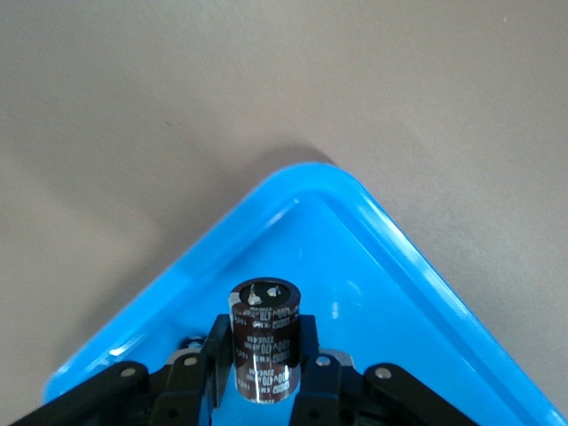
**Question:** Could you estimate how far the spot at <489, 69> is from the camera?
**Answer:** about 18.8 centimeters

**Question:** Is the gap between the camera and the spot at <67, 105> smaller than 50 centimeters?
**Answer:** yes

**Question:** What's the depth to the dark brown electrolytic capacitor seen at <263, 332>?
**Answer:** about 13.3 centimeters

